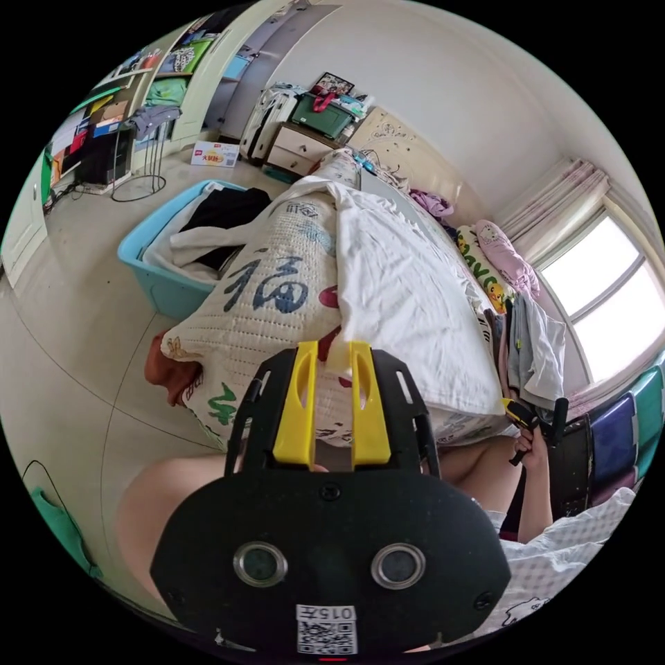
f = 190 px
Query: So how far away from us is pixel (393, 449) in this picture?
Result: 6.2 cm
Query: In this picture, how far from the camera is pixel (275, 372)?
Result: 9.4 cm
Query: How much more depth does pixel (433, 225) have than pixel (374, 337)?
Result: 108.2 cm
Query: Quick one: depth of pixel (337, 285)?
Result: 23.2 cm
Query: How far is pixel (486, 388) located from pixel (374, 337)?
Result: 36.1 cm
Query: Work out how far pixel (486, 388) is from the camera's viewpoint.
Result: 36.0 cm
